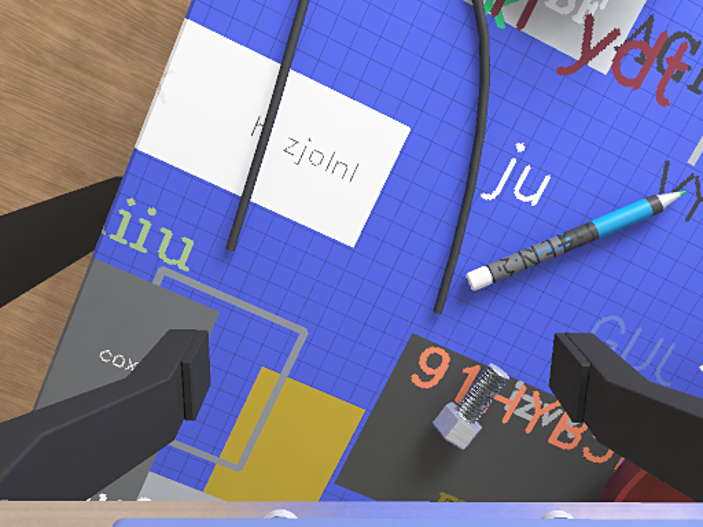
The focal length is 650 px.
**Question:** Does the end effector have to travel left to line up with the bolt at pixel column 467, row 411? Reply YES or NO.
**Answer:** NO

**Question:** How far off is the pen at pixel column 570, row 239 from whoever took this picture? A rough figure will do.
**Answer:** 29 cm

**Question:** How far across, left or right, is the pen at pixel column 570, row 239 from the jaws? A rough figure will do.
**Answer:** Right by 9 cm

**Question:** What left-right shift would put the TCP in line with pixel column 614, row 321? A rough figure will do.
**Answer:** Right by 12 cm

